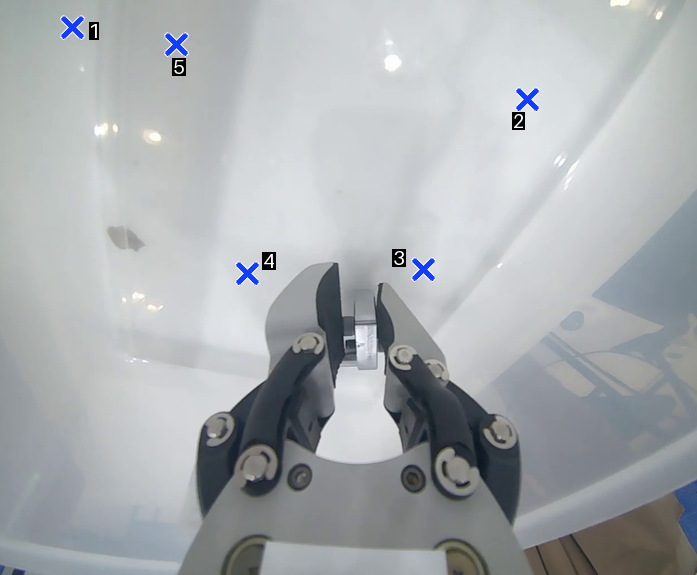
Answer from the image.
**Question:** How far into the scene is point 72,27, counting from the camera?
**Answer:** 82 millimeters

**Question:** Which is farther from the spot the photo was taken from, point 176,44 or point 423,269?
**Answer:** point 423,269

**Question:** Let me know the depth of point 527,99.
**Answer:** 105 millimeters

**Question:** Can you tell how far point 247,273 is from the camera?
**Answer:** 141 millimeters

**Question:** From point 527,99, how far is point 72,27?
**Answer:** 177 millimeters

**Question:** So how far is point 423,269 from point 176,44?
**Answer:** 143 millimeters

